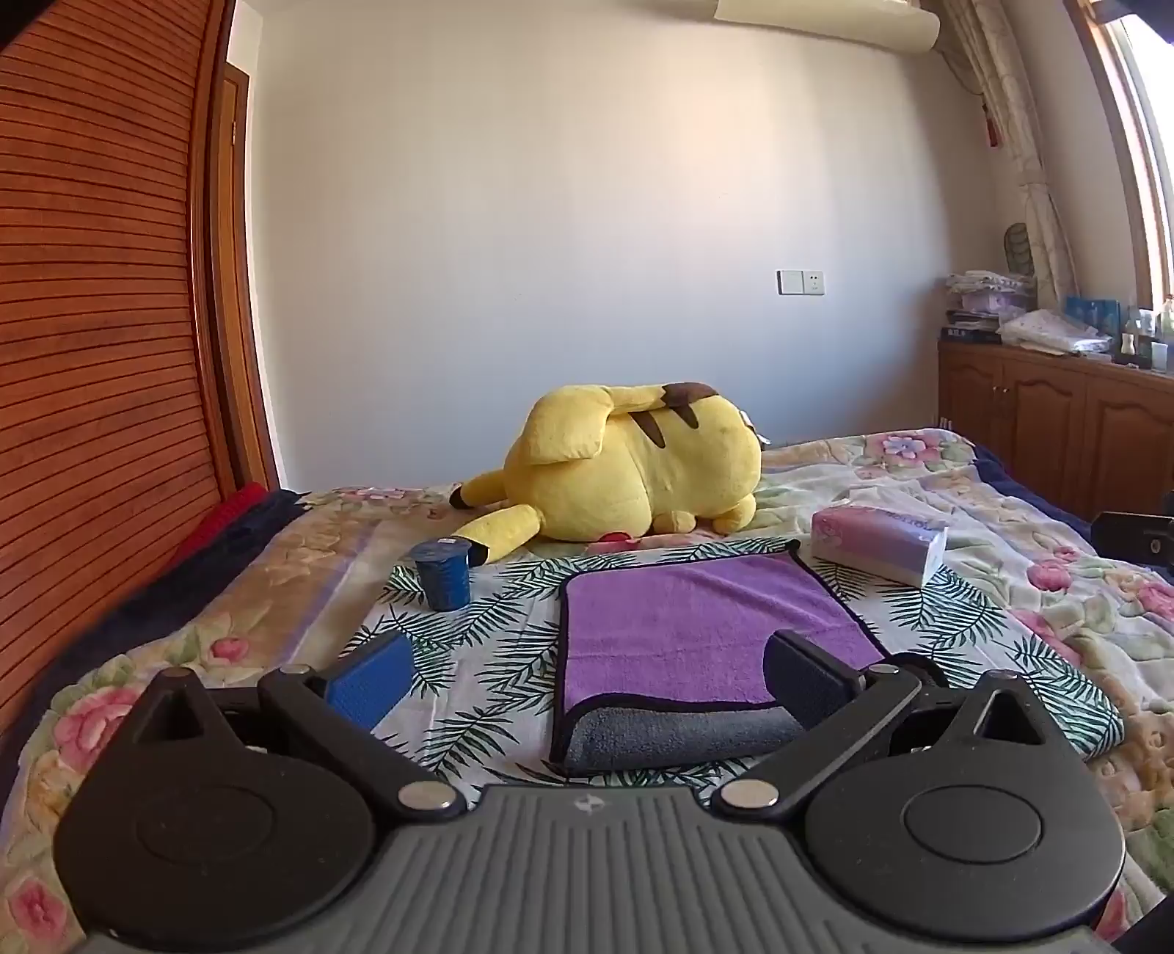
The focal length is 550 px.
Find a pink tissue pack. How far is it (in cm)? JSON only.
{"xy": [902, 548], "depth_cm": 51.6}
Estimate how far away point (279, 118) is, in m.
1.352
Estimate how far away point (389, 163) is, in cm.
145.6
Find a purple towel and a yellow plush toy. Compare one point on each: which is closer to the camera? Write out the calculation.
Purple towel: at (662, 643), depth ≈ 47.0 cm
Yellow plush toy: at (596, 461), depth ≈ 73.5 cm
Comparison: 47.0 < 73.5
Closer to the camera: purple towel
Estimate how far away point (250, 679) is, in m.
0.444
